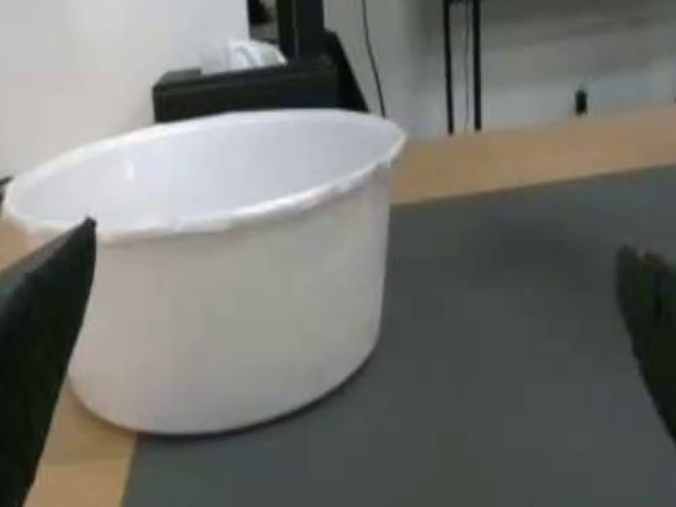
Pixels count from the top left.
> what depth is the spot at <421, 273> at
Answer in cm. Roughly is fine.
The spot at <421, 273> sits about 49 cm away.
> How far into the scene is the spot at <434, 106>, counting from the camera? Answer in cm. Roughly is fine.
Looks like 318 cm.
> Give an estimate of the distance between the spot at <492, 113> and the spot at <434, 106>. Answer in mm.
Just about 284 mm.
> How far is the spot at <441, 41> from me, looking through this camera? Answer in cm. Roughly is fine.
312 cm.
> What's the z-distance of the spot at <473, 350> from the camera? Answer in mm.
About 391 mm from the camera.
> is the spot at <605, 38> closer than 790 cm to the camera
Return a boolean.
True
